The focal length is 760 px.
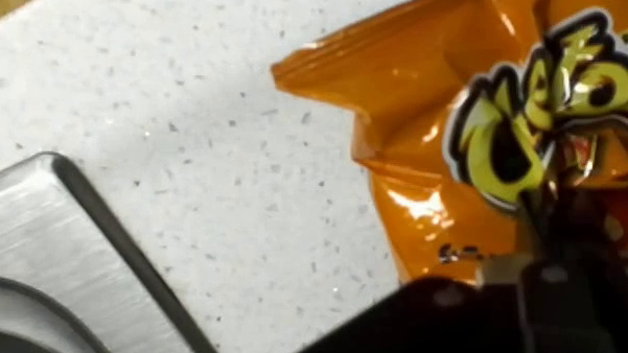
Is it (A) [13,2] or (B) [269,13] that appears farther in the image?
(A) [13,2]

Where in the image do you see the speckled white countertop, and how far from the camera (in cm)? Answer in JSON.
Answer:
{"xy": [241, 210], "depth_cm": 26.9}

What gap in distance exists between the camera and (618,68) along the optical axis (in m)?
0.15

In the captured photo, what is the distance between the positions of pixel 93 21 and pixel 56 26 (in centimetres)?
1.2

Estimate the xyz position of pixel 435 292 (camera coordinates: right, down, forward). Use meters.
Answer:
(0.020, 0.019, 0.122)

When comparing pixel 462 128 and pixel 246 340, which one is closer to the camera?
pixel 462 128

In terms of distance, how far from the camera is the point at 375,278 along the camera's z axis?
27.1 centimetres

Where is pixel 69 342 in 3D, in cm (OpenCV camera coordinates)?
(-8.8, 6.1, 29.7)

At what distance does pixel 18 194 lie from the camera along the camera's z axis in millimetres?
275

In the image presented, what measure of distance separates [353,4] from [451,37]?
0.312 ft

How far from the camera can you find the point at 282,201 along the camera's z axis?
0.27 meters

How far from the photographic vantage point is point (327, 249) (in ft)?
0.89

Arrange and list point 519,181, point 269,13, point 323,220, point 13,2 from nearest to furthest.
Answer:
point 519,181 → point 269,13 → point 323,220 → point 13,2

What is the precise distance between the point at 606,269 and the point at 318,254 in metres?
0.16

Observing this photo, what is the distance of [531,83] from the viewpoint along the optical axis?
150 millimetres

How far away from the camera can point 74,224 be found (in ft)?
0.91

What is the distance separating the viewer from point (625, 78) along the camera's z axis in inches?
5.74

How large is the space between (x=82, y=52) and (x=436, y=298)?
0.581ft
